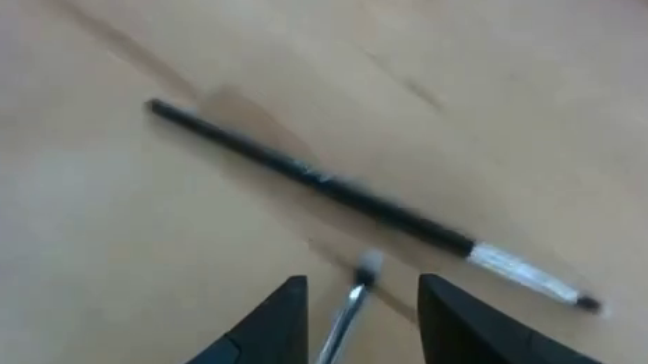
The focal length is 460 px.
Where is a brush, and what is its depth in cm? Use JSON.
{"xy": [379, 208], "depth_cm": 13.5}
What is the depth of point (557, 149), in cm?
13.7
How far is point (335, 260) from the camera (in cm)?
13.4
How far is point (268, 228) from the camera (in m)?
0.137
